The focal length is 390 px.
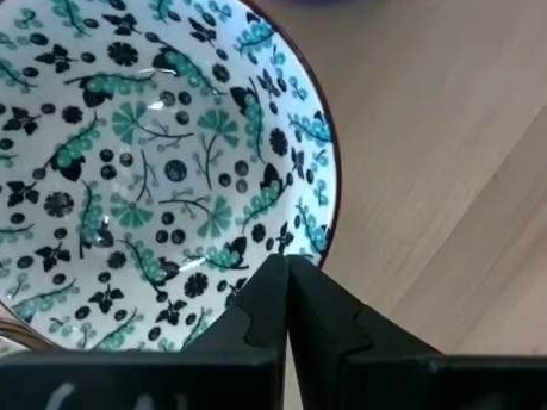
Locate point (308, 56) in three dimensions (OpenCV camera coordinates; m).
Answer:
(0.015, -0.064, 0.168)

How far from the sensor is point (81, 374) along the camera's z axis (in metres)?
0.034

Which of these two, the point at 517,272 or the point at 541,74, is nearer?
the point at 541,74

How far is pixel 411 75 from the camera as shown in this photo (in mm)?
161

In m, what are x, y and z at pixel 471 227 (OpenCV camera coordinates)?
(0.101, 0.011, 0.200)

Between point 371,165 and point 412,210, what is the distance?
2.5 centimetres

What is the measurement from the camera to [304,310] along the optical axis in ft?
0.269

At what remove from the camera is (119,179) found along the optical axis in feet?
0.600

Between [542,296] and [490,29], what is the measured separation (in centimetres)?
13.1

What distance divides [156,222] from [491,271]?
169 millimetres

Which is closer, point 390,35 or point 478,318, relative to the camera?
point 390,35

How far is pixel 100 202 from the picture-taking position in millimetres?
181

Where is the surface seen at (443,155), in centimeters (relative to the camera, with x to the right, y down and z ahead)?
(6.9, -2.0, 16.0)

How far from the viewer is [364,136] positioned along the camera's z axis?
164mm

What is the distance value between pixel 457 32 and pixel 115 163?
160mm

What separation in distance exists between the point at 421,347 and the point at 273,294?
2.9 cm

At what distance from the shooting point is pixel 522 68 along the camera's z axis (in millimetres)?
155

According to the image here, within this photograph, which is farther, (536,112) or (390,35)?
(536,112)

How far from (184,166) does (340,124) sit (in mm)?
74

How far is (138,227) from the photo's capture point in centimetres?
18.4

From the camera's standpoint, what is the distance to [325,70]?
167 mm
